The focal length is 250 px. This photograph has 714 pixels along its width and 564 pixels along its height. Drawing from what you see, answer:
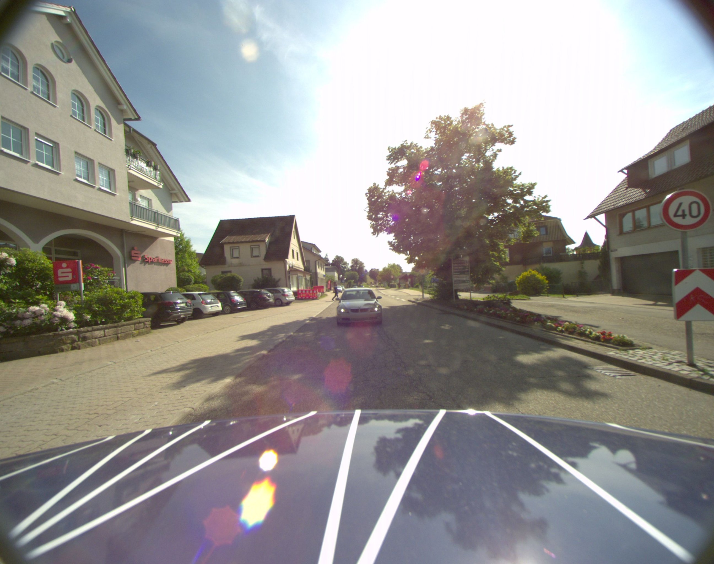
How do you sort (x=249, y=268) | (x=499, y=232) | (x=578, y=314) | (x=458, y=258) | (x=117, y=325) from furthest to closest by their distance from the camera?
(x=249, y=268)
(x=499, y=232)
(x=458, y=258)
(x=578, y=314)
(x=117, y=325)

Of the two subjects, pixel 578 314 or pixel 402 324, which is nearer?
pixel 402 324

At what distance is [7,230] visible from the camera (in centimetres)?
989

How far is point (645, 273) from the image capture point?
14994 mm

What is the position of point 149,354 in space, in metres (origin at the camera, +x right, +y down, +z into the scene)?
(-5.68, 1.87, 6.81)

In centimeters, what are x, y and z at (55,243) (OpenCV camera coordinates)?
(-1613, -218, 1335)

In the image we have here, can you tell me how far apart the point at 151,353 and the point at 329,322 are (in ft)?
20.8

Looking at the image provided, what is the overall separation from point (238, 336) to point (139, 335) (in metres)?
3.39

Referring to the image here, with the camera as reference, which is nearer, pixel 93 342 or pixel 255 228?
pixel 93 342

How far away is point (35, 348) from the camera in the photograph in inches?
246

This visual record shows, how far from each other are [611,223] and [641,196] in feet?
9.42

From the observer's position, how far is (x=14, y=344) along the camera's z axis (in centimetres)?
602

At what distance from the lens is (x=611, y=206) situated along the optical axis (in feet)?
53.9

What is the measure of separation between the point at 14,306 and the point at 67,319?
1.28 meters

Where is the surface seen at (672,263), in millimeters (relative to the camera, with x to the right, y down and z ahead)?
(16759, -1147, 13385)

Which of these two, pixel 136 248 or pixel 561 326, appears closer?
pixel 561 326

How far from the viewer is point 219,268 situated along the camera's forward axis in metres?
28.2

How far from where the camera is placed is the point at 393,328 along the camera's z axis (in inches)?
373

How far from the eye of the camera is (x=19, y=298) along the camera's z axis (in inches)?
274

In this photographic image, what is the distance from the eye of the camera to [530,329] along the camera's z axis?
7268 mm

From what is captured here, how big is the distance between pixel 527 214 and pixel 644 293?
10.1 meters

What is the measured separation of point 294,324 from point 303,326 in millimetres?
958

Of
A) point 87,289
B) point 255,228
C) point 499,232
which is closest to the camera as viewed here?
point 87,289
